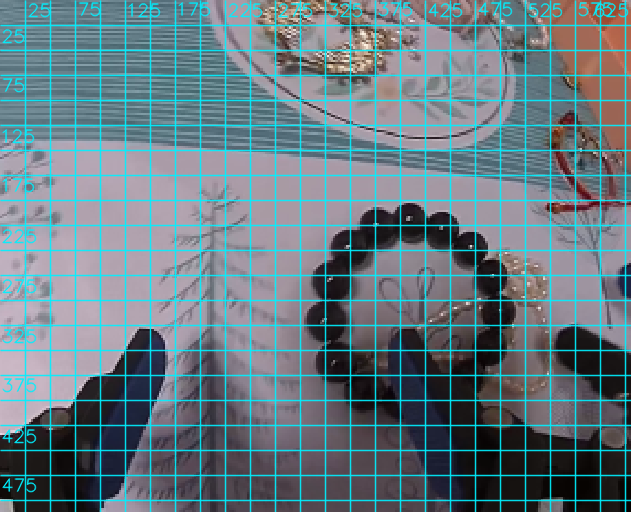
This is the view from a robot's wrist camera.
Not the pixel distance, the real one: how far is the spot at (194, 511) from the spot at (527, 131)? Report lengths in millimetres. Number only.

263

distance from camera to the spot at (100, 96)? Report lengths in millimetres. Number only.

170

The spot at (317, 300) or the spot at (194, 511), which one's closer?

spot at (194, 511)

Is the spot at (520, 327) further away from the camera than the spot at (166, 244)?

yes

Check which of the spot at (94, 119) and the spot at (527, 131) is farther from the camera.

spot at (527, 131)

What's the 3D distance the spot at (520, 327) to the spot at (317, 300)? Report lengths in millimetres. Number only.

102

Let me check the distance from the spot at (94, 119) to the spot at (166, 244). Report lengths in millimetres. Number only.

71

